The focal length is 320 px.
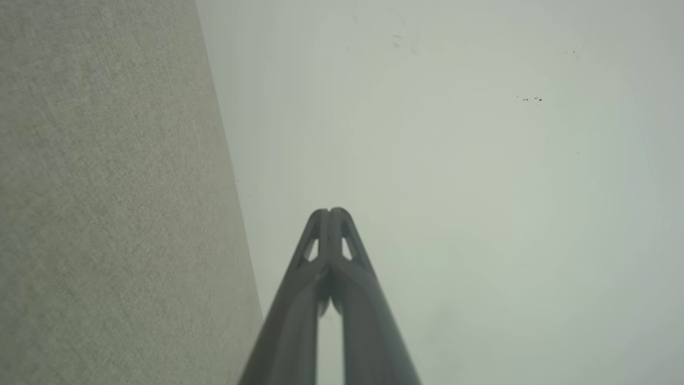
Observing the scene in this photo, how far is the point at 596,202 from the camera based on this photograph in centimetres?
69.0

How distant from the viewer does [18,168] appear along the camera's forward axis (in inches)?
5.27

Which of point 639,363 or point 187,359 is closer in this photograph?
point 187,359

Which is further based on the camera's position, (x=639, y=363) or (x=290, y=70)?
(x=639, y=363)

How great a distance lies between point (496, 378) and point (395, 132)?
839 mm

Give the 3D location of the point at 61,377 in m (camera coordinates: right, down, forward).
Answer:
(-0.145, 0.096, 0.156)

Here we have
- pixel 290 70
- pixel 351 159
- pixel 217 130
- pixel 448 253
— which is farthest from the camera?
pixel 448 253

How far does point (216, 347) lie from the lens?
343 mm

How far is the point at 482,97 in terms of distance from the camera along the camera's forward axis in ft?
1.881

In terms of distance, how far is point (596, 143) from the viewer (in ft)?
2.018

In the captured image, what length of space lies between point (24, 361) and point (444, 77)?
0.595 meters

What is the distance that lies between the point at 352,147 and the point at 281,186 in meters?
0.173

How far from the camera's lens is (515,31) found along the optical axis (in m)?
0.514

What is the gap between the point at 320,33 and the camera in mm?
512

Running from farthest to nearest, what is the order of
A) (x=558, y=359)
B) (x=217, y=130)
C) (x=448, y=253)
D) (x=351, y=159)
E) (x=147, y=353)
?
(x=558, y=359)
(x=448, y=253)
(x=351, y=159)
(x=217, y=130)
(x=147, y=353)

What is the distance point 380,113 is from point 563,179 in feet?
1.361

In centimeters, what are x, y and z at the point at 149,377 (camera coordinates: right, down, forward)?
(-14.0, 13.4, 22.5)

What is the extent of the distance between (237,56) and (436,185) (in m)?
0.450

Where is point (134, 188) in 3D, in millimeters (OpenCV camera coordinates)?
(-139, -3, 211)

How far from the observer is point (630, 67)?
53.6 cm

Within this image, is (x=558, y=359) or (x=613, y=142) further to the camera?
(x=558, y=359)

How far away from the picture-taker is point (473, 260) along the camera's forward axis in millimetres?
793

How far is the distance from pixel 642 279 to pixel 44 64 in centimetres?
118.9
